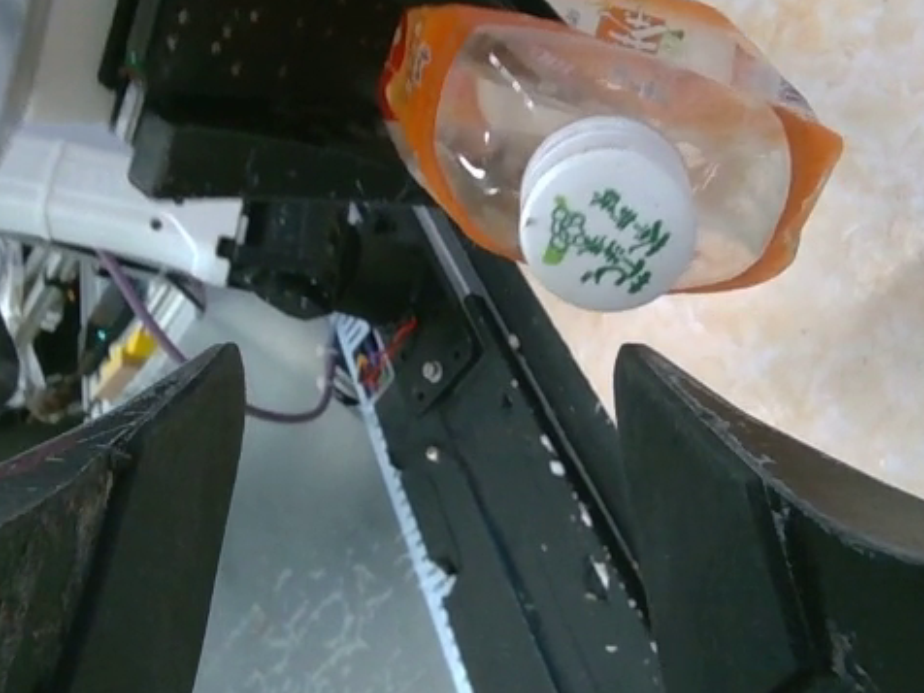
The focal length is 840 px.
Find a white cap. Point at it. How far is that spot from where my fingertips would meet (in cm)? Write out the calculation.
Where the fingertips would meet: pixel (430, 356), depth ≈ 14.9 cm
White cap: pixel (608, 216), depth ≈ 13.7 cm
Ahead = object depth − fingertip depth = 13.7 − 14.9 = -1.2 cm
Right of the fingertips ≈ 2.9 cm
Down from the fingertips ≈ -2.4 cm
Straight-line distance = √(ahead² + right² + down²) = √((-1.2)² + 2.9² + (-2.4)²) = 4.0 cm
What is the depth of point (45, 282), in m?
1.37
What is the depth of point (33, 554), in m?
0.07
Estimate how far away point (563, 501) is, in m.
0.46
